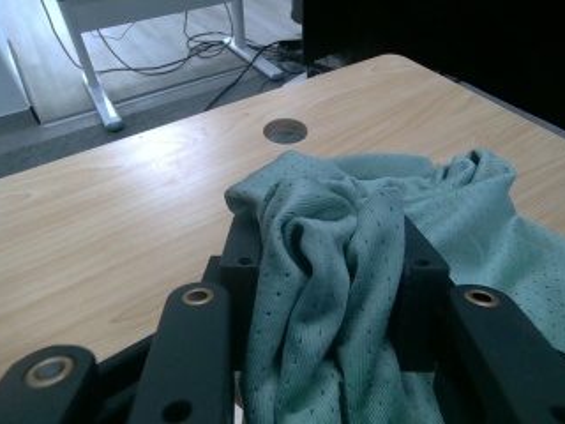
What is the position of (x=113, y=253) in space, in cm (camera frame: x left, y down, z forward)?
(13.6, 3.4, 30.9)

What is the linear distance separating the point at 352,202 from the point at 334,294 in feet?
0.079

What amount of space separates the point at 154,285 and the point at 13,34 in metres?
2.622

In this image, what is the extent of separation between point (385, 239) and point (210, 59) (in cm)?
209.4

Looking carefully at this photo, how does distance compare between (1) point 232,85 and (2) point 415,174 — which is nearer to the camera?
(2) point 415,174

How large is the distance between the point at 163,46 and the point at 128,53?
189 mm

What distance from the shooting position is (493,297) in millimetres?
68

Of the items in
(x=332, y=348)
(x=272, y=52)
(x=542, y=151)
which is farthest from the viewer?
(x=272, y=52)

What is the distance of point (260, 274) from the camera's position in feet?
0.255

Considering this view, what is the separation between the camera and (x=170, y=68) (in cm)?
191.2

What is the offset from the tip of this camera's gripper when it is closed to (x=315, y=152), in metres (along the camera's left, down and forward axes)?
(-0.024, -0.069, 0.286)

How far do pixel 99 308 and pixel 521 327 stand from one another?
0.278 meters

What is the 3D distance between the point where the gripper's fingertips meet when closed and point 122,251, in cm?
24.3

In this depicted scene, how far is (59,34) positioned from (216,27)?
34.64 inches

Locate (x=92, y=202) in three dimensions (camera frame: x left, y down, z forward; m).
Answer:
(0.174, -0.009, 0.350)

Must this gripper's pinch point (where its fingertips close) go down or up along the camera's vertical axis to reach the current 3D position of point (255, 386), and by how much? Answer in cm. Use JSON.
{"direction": "down", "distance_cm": 2.6}

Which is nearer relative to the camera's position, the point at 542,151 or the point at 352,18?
the point at 542,151

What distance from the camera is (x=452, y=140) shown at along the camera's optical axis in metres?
0.413

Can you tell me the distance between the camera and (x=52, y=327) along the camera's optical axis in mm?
264

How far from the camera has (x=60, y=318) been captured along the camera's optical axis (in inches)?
10.60

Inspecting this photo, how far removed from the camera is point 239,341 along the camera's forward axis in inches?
3.10

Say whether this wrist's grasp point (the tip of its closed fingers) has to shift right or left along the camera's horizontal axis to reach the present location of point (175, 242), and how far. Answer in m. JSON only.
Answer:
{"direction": "left", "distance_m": 0.098}

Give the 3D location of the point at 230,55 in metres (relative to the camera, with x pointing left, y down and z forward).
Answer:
(0.271, -0.814, 1.995)

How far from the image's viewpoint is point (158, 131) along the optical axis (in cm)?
42.9

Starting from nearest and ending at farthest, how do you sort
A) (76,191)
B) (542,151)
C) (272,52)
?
(76,191) < (542,151) < (272,52)

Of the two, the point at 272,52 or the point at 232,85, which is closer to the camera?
the point at 232,85

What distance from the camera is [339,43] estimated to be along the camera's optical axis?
165.4cm
